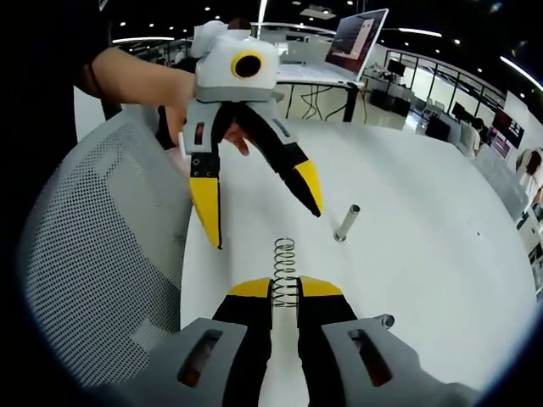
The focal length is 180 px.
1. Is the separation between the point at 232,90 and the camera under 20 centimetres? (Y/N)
Y.
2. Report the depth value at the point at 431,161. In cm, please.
42.6 centimetres.
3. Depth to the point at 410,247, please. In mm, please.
213 millimetres.
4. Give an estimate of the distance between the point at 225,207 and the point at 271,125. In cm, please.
14.3 centimetres.
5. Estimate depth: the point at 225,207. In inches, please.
9.9 inches.
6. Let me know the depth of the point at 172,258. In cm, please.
19.1 centimetres.
